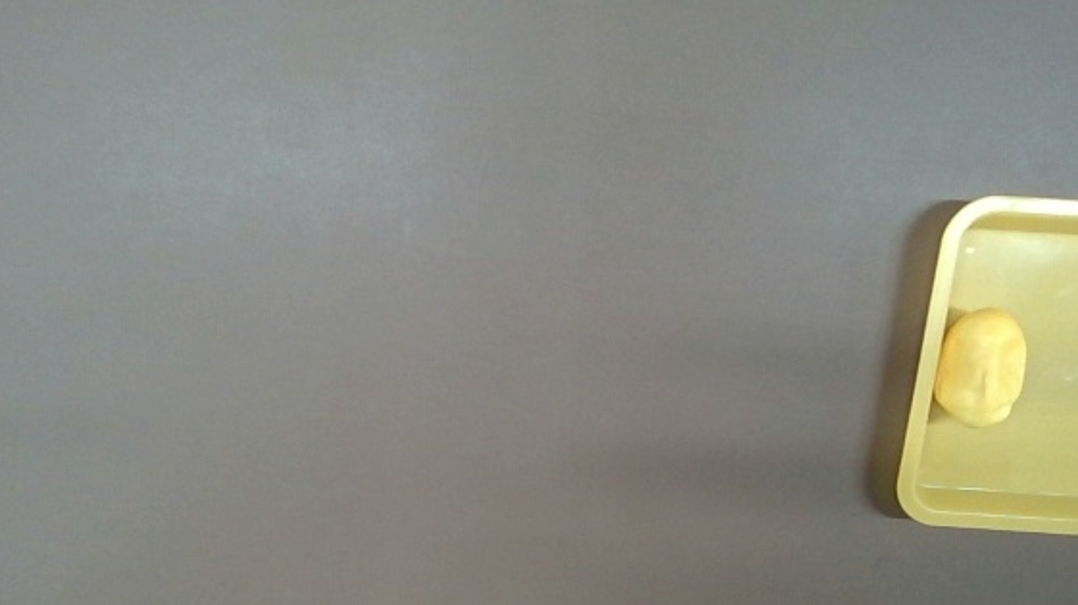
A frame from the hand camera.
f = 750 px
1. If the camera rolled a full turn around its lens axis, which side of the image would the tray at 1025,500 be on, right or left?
right
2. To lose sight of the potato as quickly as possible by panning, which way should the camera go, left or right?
left
